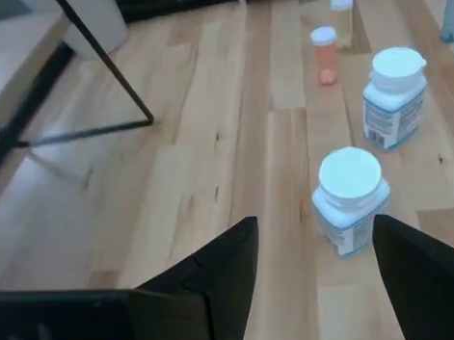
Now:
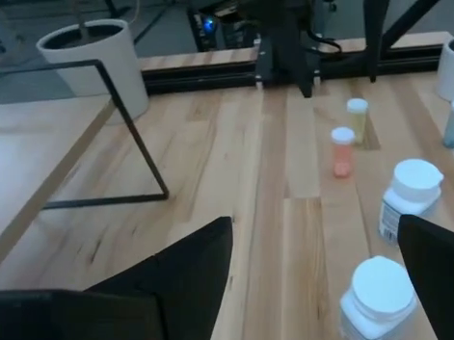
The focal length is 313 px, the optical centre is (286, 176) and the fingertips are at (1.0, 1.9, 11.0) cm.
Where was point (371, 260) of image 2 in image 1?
[340, 151]
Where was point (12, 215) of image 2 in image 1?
out of view
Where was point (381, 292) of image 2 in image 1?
[349, 180]
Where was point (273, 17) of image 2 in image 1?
out of view
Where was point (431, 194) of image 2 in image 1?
[413, 82]
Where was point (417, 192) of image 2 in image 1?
[397, 81]
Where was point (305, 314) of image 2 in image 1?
[288, 219]
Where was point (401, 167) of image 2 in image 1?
[381, 56]
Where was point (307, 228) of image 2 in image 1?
[292, 138]
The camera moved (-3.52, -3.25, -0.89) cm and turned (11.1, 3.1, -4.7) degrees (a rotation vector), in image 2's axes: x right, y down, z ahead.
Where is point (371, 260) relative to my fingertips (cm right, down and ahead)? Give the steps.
In image 1: (340, 151)
Lens distortion: small
Corrected for the turn = (340, 151) rotated by (-11.1, -3.1, 4.7) degrees = (322, 216)
Shift in x = 322 - 371 = -49 px
Pixels from centre = 322 - 286 = 36 px
Depth = (focal length × move right - pixels from centre × move ahead) / shift = (313 × (-3.52) - 36 × (-0.89)) / (-49) = (-1101.76 - (-32.04)) / (-49) = -1069.72 / (-49) = 21.8 cm
Right of the camera = (x - centre x) × depth / focal length = (371 - 286) × 21.8 / 313 = 5.9 cm
Down from the camera = (y - centre y) × depth / focal length = (260 - 176) × 21.8 / 313 = 5.9 cm
Offset = (right, down, depth) - fingertips = (5.9, 5.9, 21.8) - (1.0, 1.9, 11.0) = (4.9, 4.0, 10.8) cm
If I closed now, would that point be between the fingertips? no
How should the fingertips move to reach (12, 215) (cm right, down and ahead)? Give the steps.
In image 1: out of view, so can't triangulate
Depth ≈ 19.1 cm
Right of the camera ≈ -17.0 cm
Down from the camera ≈ 2.4 cm
Offset = (right, down, depth) - fingertips = (-17.0, 2.4, 19.1) - (1.0, 1.9, 11.0) = (-18.0, 0.5, 8.1) cm
If I closed now, would that point be between the fingertips? no
